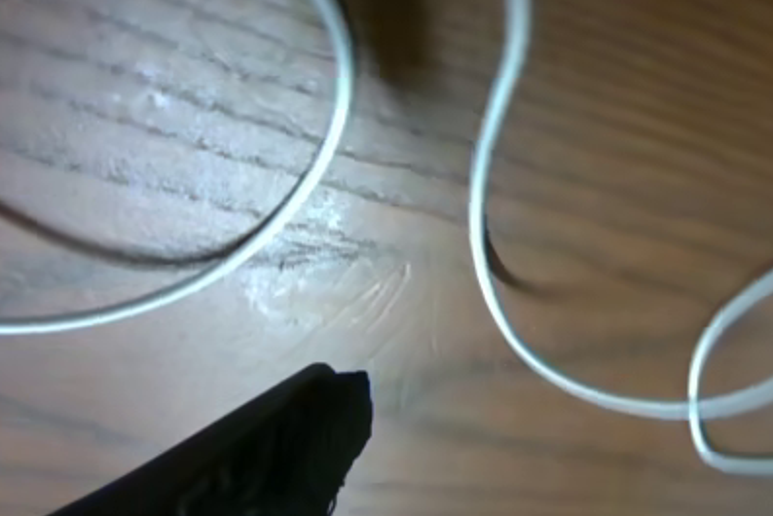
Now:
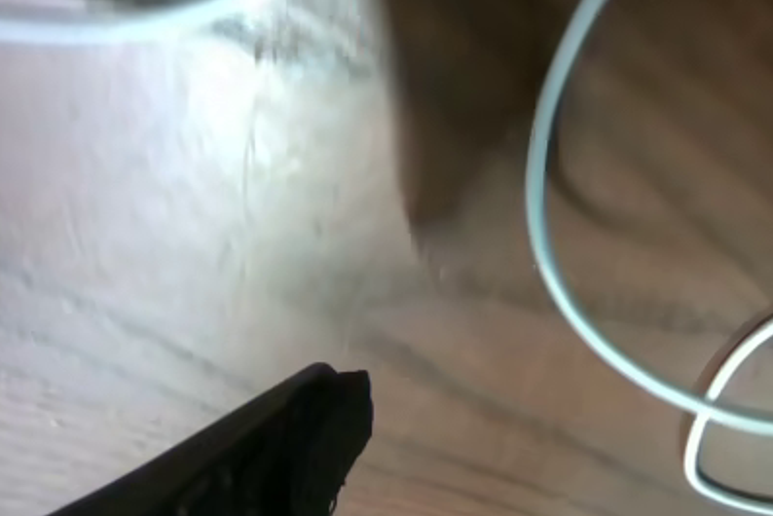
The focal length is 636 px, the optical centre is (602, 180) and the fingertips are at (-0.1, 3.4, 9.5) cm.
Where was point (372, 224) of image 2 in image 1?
[395, 344]
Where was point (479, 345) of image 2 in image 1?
[504, 404]
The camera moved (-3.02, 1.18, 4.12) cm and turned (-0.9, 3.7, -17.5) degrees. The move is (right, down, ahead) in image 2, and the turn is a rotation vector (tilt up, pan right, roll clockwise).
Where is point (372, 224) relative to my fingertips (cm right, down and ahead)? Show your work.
Match in image 1: (395, 344)
Lens distortion: small
With the camera's turn undone = (395, 344) rotated by (0.9, -3.7, 17.5) degrees = (310, 260)
Parallax in x = 310 - 372 = -62 px
Pixels from centre = 310 - 602 = -292 px
Depth = (focal length · move right - pixels from centre · move ahead) / parallax = (636 · (-3.02) - (-292) · 4.12) / (-62) = (-1920.72 - (-1203.04)) / (-62) = -717.68 / (-62) = 11.6 cm
Right of the camera = (x - centre x) · depth / focal length = (372 - 602) · 11.6 / 636 = -4.2 cm
Down from the camera = (y - centre y) · depth / focal length = (224 - 180) · 11.6 / 636 = 0.8 cm
Offset = (right, down, depth) - fingertips = (-4.2, 0.8, 11.6) - (-0.1, 3.4, 9.5) = (-4.1, -2.6, 2.1) cm
Between the fingers? no
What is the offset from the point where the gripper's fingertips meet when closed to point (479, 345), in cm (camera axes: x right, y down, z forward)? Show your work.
Match in image 1: (504, 404)
Lens distortion: small
With the camera's turn undone = (504, 404) rotated by (0.9, -3.7, 17.5) degrees = (400, 350)
Parallax in x = 400 - 479 = -79 px
Pixels from centre = 400 - 602 = -202 px
Depth = (focal length · move right - pixels from centre · move ahead) / parallax = (636 · (-3.02) - (-202) · 4.12) / (-79) = (-1920.72 - (-832.24)) / (-79) = -1088.48 / (-79) = 13.8 cm
Right of the camera = (x - centre x) · depth / focal length = (479 - 602) · 13.8 / 636 = -2.7 cm
Down from the camera = (y - centre y) · depth / focal length = (345 - 180) · 13.8 / 636 = 3.6 cm
Offset = (right, down, depth) - fingertips = (-2.7, 3.6, 13.8) - (-0.1, 3.4, 9.5) = (-2.6, 0.2, 4.3) cm
Between the fingers? no
